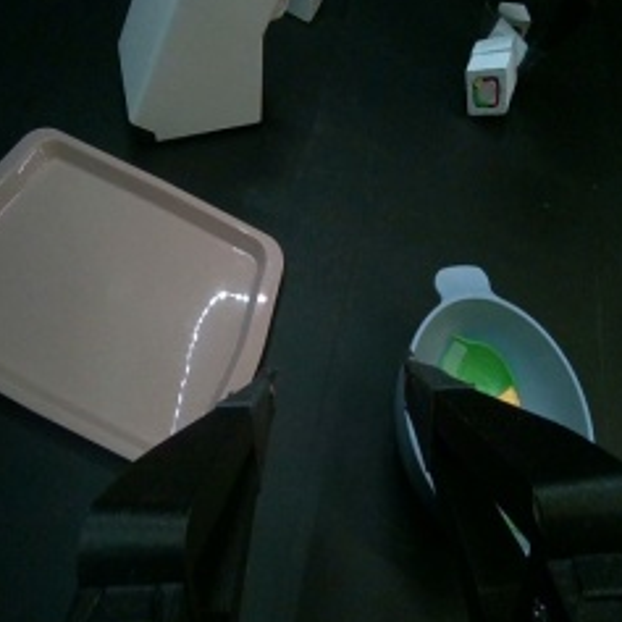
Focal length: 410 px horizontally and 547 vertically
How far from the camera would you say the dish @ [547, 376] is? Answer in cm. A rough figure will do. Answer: roughly 27 centimeters
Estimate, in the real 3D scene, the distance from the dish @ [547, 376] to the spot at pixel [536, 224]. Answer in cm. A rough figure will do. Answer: roughly 15 centimeters
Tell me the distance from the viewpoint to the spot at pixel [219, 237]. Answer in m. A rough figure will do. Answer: roughly 0.33 meters
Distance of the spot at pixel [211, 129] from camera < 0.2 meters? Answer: no
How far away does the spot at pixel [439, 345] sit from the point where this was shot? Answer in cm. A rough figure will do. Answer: roughly 29 centimeters
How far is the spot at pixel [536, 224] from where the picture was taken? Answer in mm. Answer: roughly 382 millimeters
